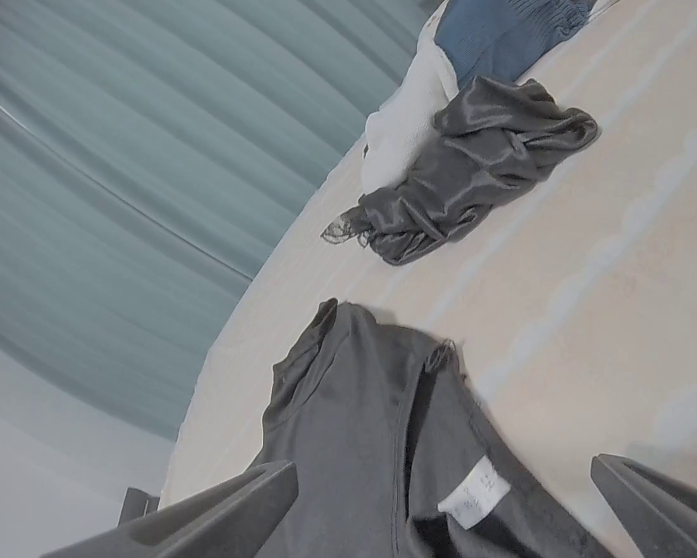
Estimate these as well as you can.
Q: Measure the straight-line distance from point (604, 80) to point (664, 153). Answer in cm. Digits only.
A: 12.5
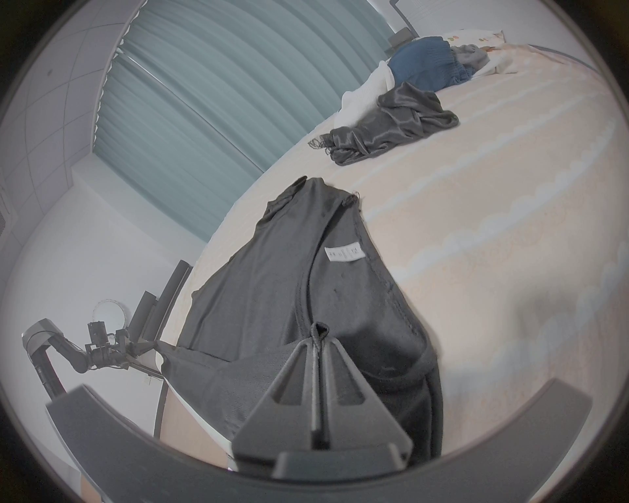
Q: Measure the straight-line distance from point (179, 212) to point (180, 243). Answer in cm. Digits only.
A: 46.9
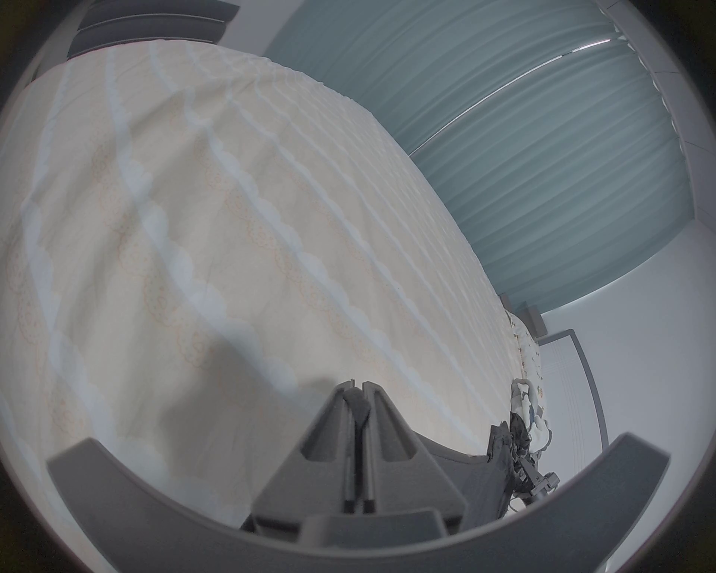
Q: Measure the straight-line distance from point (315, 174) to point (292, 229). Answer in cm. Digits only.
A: 9.8
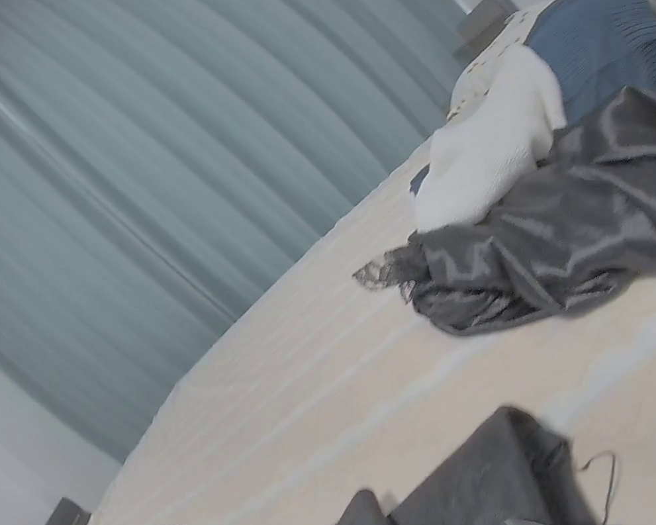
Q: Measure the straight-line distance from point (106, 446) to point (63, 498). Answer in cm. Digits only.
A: 49.6
